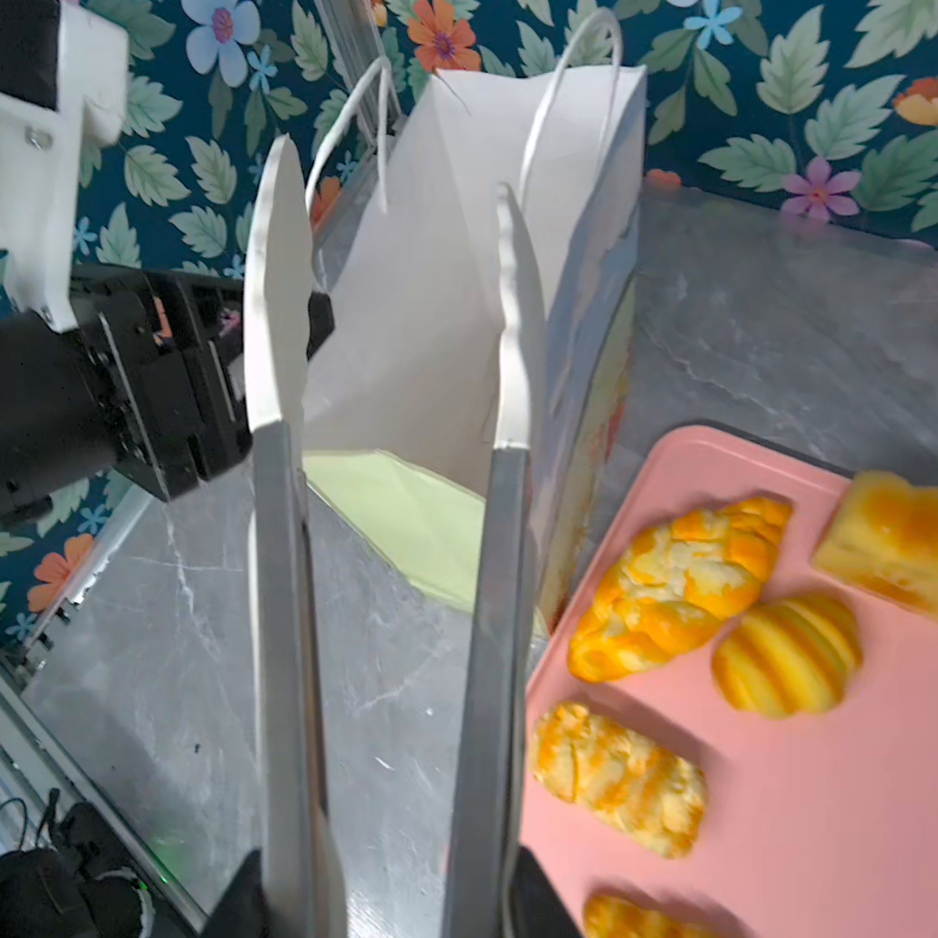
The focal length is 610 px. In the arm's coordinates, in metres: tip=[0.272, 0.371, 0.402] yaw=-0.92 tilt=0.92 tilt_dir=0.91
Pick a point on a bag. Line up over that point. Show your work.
Bag: at (493, 130)
Going straight down, the gripper lands at: (379, 878)
Gap right in the image ~ 0.021 m
Gap up in the image ~ 0.322 m
Image right, in the arm's axes = (cos(yaw), sin(yaw)) = (cos(-0.92), sin(-0.92)) = (0.606, -0.796)
Image up, in the arm's axes = (-sin(yaw), cos(yaw)) = (0.796, 0.606)
Move = gap right * image right + gap up * image up = 0.021 * (0.606, -0.796) + 0.322 * (0.796, 0.606) = (0.269, 0.178) m
Goal = tip + move = (0.272, 0.371) + (0.269, 0.178) = (0.541, 0.549) m
Length of the move = sqrt(0.269**2 + 0.178**2) = 0.323 m
Lined up before the move (within 0.02 m)? 0.323 >= 0.02, so no
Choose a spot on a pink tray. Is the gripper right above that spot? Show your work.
Pink tray: at (839, 867)
Going straight down, the gripper lands at: (379, 878)
Gap right in the image ~ 0.164 m
Gap up in the image ~ -0.022 m
Image right, in the arm's axes = (cos(yaw), sin(yaw)) = (cos(-0.92), sin(-0.92)) = (0.606, -0.796)
Image up, in the arm's axes = (-sin(yaw), cos(yaw)) = (0.796, 0.606)
Move = gap right * image right + gap up * image up = 0.164 * (0.606, -0.796) + (-0.022) * (0.796, 0.606) = (0.082, -0.144) m
Goal = tip + move = (0.272, 0.371) + (0.082, -0.144) = (0.354, 0.227) m
Length of the move = sqrt(0.082**2 + (-0.144)**2) = 0.166 m
Lined up (within 0.02 m)? 0.166 >= 0.02, so no
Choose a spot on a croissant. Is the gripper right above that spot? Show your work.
Croissant: at (602, 768)
Going straight down, the gripper lands at: (379, 878)
Gap right in the image ~ 0.035 m
Gap up in the image ~ 0.033 m
Image right, in the arm's axes = (cos(yaw), sin(yaw)) = (cos(-0.92), sin(-0.92)) = (0.606, -0.796)
Image up, in the arm's axes = (-sin(yaw), cos(yaw)) = (0.796, 0.606)
Move = gap right * image right + gap up * image up = 0.035 * (0.606, -0.796) + 0.033 * (0.796, 0.606) = (0.047, -0.008) m
Goal = tip + move = (0.272, 0.371) + (0.047, -0.008) = (0.319, 0.363) m
Length of the move = sqrt(0.047**2 + (-0.008)**2) = 0.048 m
Lined up (within 0.02 m)? 0.048 >= 0.02, so no
